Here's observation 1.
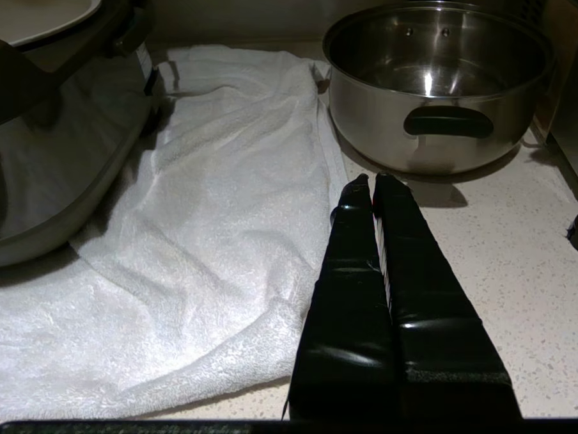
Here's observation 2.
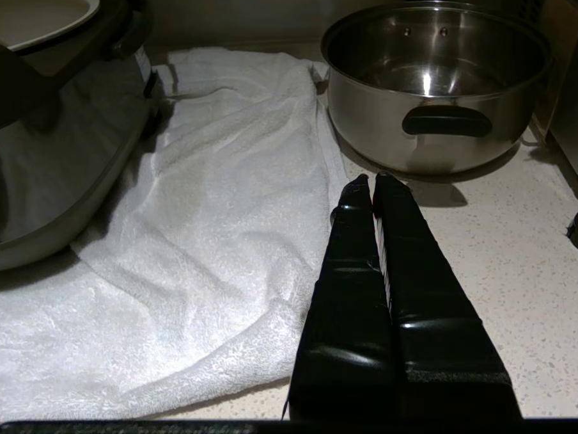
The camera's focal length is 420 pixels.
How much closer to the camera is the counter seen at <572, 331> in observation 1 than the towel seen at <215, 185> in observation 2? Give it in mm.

128

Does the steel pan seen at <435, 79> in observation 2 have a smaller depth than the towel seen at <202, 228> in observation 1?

No.

